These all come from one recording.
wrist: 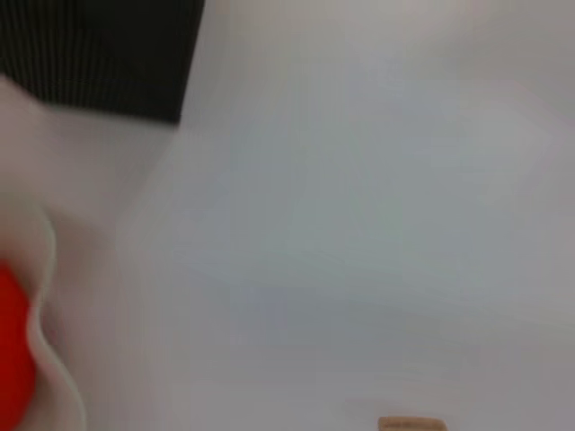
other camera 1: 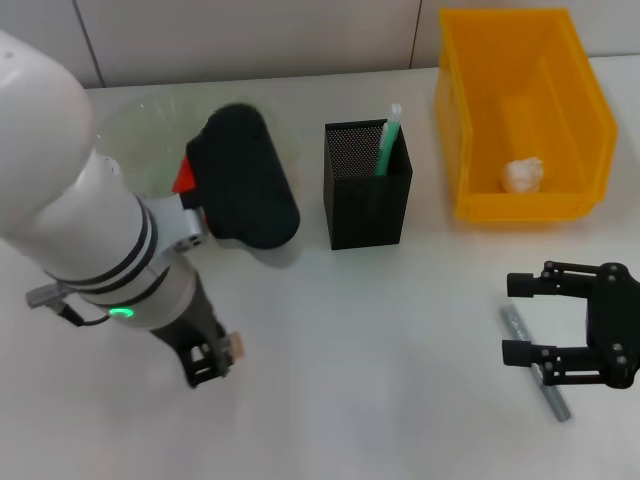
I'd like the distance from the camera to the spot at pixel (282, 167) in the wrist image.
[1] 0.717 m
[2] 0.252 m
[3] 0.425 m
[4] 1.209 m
2
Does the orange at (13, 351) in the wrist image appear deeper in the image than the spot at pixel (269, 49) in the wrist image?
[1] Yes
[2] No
2
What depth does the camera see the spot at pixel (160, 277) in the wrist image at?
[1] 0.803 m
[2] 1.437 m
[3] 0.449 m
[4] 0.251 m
4
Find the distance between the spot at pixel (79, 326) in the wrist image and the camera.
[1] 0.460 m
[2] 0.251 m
2
